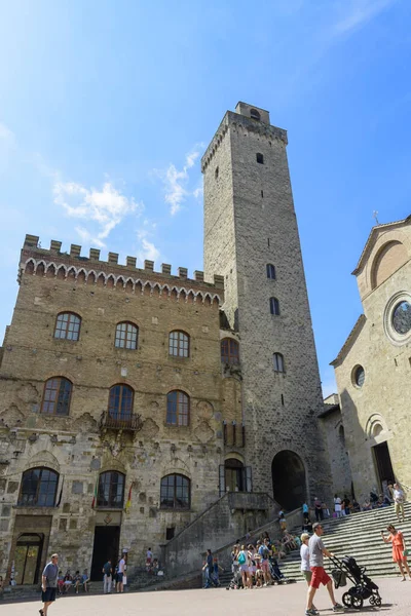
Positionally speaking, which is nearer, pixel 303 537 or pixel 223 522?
pixel 303 537

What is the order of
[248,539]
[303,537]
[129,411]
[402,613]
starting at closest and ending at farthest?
1. [402,613]
2. [303,537]
3. [248,539]
4. [129,411]

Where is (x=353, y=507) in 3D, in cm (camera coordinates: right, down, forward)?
(710, 956, 2178)

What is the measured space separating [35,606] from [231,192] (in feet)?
89.8

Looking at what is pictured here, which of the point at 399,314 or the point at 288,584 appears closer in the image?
the point at 288,584

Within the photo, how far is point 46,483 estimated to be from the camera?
1998 centimetres

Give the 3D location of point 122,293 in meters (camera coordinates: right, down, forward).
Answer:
(-4.65, -0.84, 25.62)

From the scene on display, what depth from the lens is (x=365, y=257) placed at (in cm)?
2475

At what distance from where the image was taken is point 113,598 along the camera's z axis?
14.5 meters

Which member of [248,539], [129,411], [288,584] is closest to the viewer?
[288,584]

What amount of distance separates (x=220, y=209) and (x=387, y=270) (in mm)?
15192

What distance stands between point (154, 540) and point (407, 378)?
13.4 metres

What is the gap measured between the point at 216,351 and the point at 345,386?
7.36 metres

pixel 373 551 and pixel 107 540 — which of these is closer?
pixel 373 551

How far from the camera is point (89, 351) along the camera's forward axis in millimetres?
23297

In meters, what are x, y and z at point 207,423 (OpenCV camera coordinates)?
(0.08, 6.05, 23.81)

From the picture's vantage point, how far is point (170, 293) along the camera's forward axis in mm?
26703

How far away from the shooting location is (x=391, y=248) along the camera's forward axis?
23.1 meters

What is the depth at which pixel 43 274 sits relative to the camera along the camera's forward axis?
24.2m

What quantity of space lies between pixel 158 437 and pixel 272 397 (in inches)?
305

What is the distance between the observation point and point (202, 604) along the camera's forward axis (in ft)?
35.5

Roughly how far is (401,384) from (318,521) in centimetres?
757

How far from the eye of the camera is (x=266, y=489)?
2416 cm
